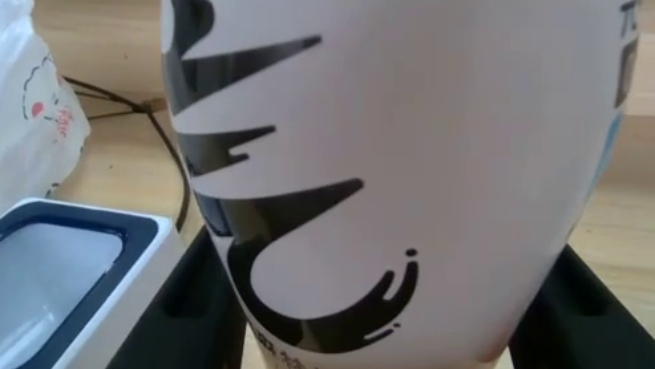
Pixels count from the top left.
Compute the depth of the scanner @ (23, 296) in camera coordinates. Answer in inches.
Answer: 7.0 in
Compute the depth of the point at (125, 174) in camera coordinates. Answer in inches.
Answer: 15.8 in
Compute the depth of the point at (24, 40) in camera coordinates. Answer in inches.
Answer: 11.6 in
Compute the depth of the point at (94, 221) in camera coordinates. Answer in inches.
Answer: 8.2 in
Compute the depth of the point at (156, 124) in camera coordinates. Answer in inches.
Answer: 18.8 in
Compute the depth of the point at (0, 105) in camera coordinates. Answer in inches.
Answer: 11.2 in
